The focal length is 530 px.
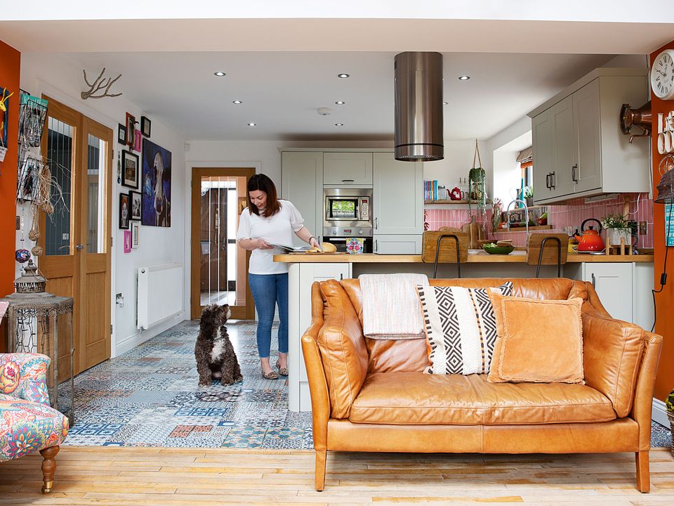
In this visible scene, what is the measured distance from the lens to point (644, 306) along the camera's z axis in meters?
3.23

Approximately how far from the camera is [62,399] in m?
3.30

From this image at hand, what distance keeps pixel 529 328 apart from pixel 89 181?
3.51m

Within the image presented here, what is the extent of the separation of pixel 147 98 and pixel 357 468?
4070 millimetres

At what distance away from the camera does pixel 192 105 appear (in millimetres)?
5252

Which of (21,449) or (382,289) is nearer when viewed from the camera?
(21,449)

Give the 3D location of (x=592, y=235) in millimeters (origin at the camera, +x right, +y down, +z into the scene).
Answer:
(1681, -113, 3486)

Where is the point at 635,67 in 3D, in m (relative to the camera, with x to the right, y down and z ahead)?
(1.97, -1.22, 3.51)

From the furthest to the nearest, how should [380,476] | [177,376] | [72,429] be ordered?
1. [177,376]
2. [72,429]
3. [380,476]

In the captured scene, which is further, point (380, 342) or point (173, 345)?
point (173, 345)

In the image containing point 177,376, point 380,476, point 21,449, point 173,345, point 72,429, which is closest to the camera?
point 21,449

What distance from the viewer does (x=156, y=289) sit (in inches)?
214

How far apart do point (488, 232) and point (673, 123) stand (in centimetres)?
394

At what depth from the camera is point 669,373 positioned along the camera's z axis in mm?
2929

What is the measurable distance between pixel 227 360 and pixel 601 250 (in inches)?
103

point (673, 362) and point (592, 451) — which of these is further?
point (673, 362)

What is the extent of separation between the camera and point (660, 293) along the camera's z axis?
3038mm

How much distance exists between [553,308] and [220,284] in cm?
526

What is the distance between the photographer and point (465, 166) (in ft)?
22.7

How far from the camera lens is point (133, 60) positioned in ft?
13.0

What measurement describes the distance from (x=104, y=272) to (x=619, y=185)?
3.99 metres

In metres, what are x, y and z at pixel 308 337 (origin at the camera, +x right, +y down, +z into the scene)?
(-0.11, 0.33, 2.07)

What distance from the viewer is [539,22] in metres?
2.67
